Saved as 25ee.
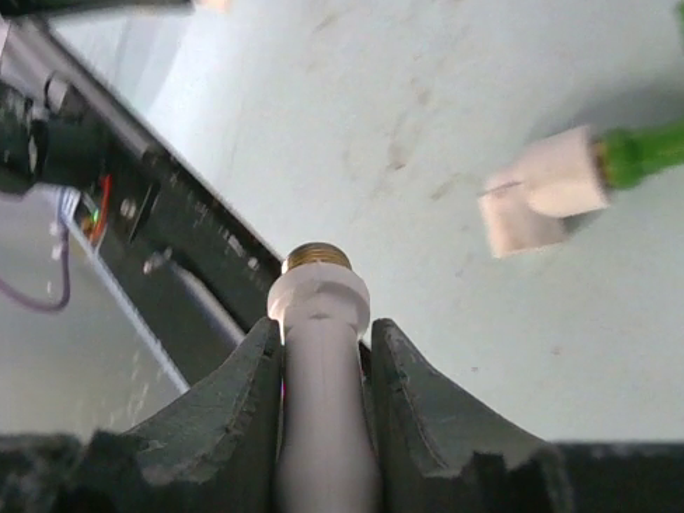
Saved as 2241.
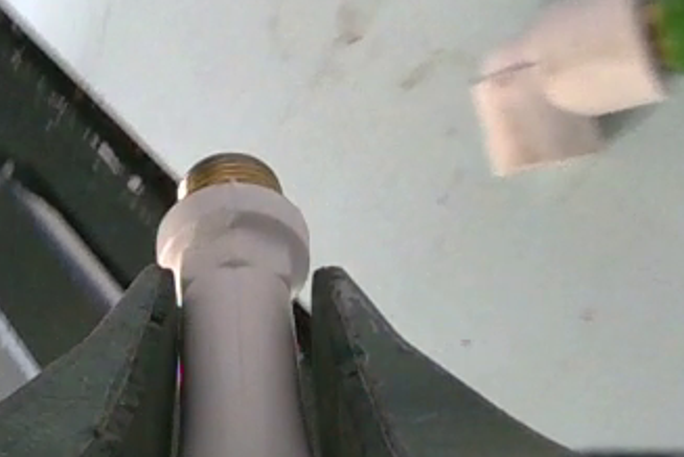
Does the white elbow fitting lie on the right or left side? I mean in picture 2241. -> Right.
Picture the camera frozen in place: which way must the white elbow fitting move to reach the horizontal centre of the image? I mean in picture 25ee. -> Left.
